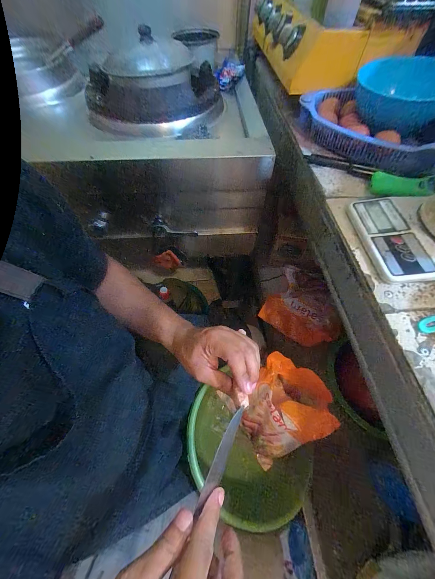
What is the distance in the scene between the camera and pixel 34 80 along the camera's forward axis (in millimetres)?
645

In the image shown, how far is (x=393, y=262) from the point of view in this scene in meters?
0.294

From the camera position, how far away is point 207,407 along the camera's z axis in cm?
58.2

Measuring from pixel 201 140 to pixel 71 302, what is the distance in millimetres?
463

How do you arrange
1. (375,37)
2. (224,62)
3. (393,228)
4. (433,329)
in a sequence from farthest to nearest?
(224,62)
(375,37)
(393,228)
(433,329)

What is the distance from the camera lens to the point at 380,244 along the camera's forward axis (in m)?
0.311

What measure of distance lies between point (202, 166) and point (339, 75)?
17.52 inches

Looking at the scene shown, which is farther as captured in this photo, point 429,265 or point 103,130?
point 103,130

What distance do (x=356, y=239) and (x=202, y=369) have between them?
0.934ft

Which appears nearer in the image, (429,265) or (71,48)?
(429,265)

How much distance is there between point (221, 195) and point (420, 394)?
1.641ft

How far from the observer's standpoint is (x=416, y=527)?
0.413 meters

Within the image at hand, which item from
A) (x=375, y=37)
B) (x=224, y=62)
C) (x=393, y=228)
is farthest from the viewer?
(x=224, y=62)

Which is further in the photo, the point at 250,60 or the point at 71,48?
the point at 250,60

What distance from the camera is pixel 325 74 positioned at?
56.4 cm

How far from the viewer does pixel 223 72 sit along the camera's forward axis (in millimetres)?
690

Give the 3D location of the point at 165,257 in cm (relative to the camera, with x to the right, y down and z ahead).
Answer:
(-15.5, -9.7, 68.4)

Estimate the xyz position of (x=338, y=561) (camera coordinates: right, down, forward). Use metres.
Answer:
(0.227, 0.513, 0.427)

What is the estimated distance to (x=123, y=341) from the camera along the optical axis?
0.386 meters

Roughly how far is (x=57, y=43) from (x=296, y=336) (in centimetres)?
102.5

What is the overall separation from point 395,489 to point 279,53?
99.6 centimetres

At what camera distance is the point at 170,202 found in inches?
22.11

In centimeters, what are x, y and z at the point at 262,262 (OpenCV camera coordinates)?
(14.9, -8.9, 75.4)
